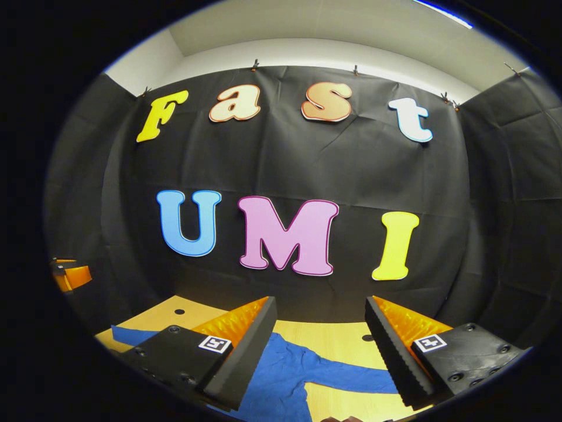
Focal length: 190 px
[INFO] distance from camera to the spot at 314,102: 58.7 centimeters
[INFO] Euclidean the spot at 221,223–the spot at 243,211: 10.7 centimeters
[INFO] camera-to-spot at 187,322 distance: 60.2 centimeters
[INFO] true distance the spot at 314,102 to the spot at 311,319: 99.2 centimeters
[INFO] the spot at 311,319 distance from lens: 67.1 centimeters
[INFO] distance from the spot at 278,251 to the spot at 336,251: 20.0 centimeters
